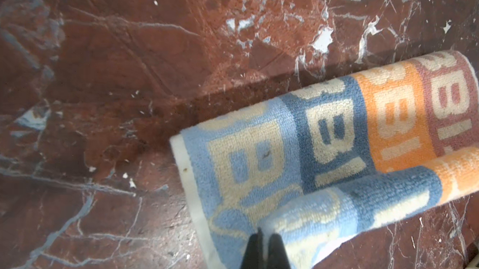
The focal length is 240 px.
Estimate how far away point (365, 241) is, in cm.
22.0
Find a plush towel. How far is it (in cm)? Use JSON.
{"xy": [338, 158], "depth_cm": 16.7}
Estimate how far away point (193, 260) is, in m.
0.15
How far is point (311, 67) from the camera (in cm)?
17.8
